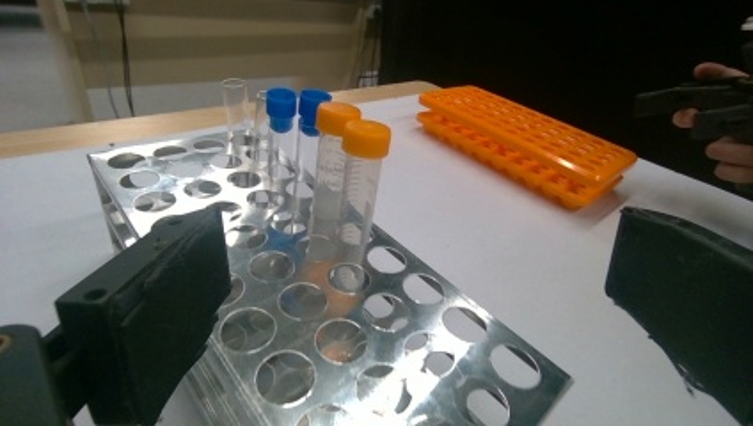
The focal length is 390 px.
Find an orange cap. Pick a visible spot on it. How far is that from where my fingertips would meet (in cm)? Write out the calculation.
Where the fingertips would meet: pixel (410, 219), depth ~ 11.2 cm
Orange cap: pixel (366, 135), depth ~ 16.2 cm
Ahead = object depth - fingertip depth = 16.2 - 11.2 = 5.0 cm
Right of the fingertips ~ -1.4 cm
Down from the fingertips ~ -3.4 cm
Total distance = sqrt(ahead**2 + right**2 + down**2) = sqrt(5.0**2 + (-1.4)**2 + (-3.4)**2) = 6.2 cm
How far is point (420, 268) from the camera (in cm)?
18.1
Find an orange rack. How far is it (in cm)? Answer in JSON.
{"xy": [563, 162], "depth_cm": 38.9}
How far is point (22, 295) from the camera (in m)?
0.216
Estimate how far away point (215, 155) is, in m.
0.233
